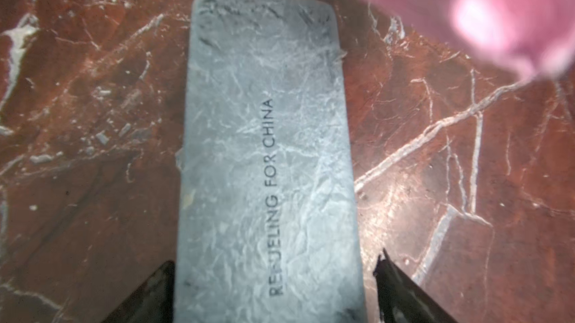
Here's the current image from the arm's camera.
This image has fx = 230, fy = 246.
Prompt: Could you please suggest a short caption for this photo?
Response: Grey printed object on reddish-brown marble

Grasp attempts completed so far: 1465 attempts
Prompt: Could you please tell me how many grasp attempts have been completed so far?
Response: 1465 attempts

Prompt: How much more must the gripper move forward for its fingers to be level with the grey eyeglass case located at column 268, row 150 in millimetres?
Response: 14 millimetres

Prompt: What left-right shift would put the TCP in line with the grey eyeglass case located at column 268, row 150 in millimetres?
Response: 3 millimetres left

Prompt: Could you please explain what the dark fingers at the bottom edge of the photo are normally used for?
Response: They are normally used for gripping and picking things up.

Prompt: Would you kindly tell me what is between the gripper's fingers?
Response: A grey, flat, oblong object with lettering

